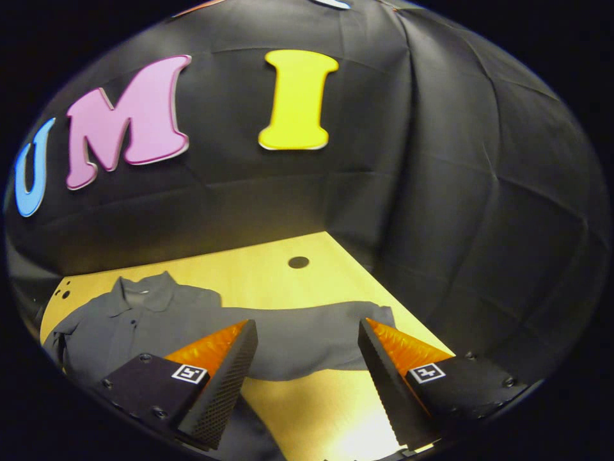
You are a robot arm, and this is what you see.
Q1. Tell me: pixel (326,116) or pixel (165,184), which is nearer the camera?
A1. pixel (165,184)

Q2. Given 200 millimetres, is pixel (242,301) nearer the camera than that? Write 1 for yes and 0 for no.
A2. 0

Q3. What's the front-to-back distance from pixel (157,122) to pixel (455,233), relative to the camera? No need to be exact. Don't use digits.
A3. one hundred eighty-three millimetres

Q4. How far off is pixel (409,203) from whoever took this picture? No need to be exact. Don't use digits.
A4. five hundred fifty-eight millimetres

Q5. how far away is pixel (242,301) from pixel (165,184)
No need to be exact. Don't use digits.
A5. three hundred forty-one millimetres

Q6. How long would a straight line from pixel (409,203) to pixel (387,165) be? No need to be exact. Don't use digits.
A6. one hundred fifty-one millimetres

